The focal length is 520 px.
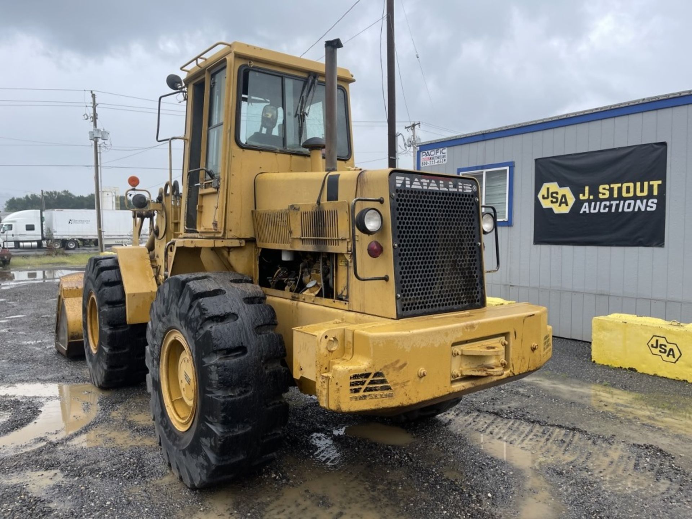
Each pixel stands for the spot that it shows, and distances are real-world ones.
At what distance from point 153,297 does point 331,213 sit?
2784mm

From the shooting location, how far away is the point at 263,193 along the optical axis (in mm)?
4375

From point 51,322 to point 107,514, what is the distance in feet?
26.0

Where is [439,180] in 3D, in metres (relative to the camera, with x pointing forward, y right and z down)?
(3.66, 0.66, -0.55)

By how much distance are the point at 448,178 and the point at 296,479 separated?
2.42 m

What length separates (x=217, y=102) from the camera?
4645mm

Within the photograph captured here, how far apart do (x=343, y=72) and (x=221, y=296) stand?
2.71 meters

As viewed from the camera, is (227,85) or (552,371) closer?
(227,85)

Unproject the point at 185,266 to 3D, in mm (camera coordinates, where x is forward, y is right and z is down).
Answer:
(4676, -1444, 60)

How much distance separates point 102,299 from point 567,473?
475 cm

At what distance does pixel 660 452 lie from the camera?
14.0ft

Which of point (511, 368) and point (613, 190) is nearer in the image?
point (511, 368)

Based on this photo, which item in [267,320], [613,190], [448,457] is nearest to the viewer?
[267,320]

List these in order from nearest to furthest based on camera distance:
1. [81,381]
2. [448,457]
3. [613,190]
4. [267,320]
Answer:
[267,320], [448,457], [81,381], [613,190]

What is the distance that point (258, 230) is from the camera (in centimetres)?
443

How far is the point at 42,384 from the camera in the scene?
239 inches

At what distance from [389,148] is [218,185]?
7540 millimetres

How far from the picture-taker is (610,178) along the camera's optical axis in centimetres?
774

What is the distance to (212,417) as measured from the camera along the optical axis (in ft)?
10.8

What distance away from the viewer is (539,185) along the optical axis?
8672 millimetres

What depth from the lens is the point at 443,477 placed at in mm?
3805

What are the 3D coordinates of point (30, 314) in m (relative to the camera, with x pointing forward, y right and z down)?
(10.92, -6.61, 1.15)

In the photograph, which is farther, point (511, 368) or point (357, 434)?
point (357, 434)
